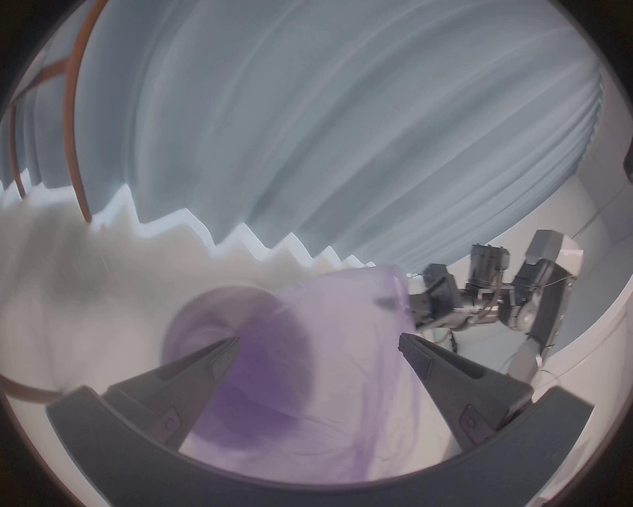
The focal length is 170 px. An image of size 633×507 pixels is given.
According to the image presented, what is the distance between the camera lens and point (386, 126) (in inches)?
11.19

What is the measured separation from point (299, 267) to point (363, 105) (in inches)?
22.45

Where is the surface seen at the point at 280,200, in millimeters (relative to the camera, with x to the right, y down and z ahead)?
(-102, -151, 457)

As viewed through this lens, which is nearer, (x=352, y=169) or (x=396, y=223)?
(x=352, y=169)

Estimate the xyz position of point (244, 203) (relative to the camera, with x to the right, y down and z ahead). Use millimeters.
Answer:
(-174, -123, 380)

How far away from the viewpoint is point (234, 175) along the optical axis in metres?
0.313

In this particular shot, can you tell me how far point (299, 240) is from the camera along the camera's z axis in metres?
0.691

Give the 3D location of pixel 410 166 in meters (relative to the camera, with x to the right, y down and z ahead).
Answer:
(0.268, -0.252, 0.420)

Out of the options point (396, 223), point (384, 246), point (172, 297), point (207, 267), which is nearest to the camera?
point (172, 297)

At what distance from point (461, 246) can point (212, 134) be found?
5.668 feet

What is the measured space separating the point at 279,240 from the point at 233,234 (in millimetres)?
159

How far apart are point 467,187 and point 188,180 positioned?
0.987 meters

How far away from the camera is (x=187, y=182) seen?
0.352 meters

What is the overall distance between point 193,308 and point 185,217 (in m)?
0.383

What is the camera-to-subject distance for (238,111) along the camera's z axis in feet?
0.811

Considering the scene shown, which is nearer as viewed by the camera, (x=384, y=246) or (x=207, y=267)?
(x=207, y=267)

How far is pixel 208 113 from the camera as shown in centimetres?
23.6

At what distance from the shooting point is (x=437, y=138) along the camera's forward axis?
352 mm

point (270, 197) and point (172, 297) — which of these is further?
point (270, 197)

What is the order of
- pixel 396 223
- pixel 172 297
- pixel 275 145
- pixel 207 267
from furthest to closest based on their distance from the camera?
pixel 396 223 → pixel 207 267 → pixel 172 297 → pixel 275 145

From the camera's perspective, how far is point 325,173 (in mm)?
378

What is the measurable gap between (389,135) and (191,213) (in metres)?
0.564

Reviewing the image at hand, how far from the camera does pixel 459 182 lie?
0.495m
